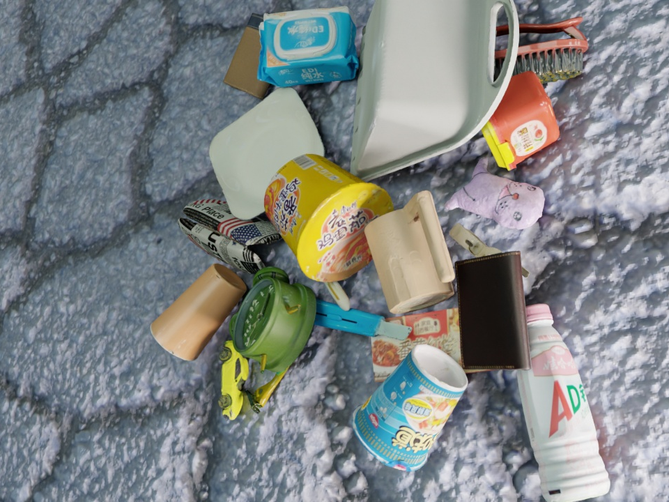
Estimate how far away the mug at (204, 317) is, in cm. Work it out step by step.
Endpoints: (164, 349), (238, 275)
Real size: about 14.5 cm
Size in pixels = sqrt((238 - 164)^2 + (349 - 275)^2) = 105 px
Focal length: about 640 px
Distance = focal length * real size / size in pixels = 640 * 14.5 / 105 = 88.4 cm
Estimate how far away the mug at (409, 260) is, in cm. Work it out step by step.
Endpoints: (397, 209), (426, 307)
Real size: about 11.7 cm
Size in pixels = sqrt((426 - 397)^2 + (307 - 209)^2) = 102 px
Distance = focal length * real size / size in pixels = 640 * 11.7 / 102 = 73.4 cm
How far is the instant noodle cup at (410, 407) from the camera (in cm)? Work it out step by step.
Endpoints: (457, 362), (372, 455)
Real size: about 13.7 cm
Size in pixels = sqrt((457 - 372)^2 + (455 - 362)^2) = 126 px
Distance = focal length * real size / size in pixels = 640 * 13.7 / 126 = 69.6 cm
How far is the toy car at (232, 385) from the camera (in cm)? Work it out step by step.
Endpoints: (231, 340), (230, 420)
Real size: about 10.6 cm
Size in pixels = sqrt((231 - 230)^2 + (420 - 340)^2) = 80 px
Distance = focal length * real size / size in pixels = 640 * 10.6 / 80 = 84.8 cm
